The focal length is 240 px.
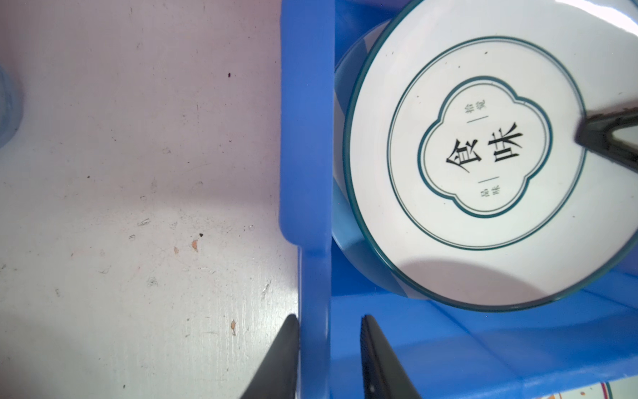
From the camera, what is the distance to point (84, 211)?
0.162 meters

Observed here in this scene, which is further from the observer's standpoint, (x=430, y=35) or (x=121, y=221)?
(x=121, y=221)

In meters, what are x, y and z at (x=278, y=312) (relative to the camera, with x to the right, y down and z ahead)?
(-0.030, 0.081, 0.189)

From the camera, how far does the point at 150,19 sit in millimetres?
161

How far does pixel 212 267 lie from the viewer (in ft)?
0.584

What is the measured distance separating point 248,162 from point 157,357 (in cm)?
14.2

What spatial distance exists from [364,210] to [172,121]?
0.142m

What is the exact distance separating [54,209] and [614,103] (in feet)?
1.200

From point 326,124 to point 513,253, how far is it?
174mm

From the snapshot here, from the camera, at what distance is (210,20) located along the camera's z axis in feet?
0.550

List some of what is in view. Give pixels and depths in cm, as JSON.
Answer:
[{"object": "blue bin", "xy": [307, 131], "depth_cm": 8.8}, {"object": "white plate", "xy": [505, 142], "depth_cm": 16.4}]

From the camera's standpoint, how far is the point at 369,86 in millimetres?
146

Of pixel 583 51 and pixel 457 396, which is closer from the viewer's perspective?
pixel 457 396

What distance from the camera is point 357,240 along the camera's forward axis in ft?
0.556

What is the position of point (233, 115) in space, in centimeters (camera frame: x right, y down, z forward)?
(-6.1, -5.7, 17.4)

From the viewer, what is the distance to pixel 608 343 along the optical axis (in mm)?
137

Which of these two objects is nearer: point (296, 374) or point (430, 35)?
point (296, 374)

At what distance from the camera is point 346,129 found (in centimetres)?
14.8
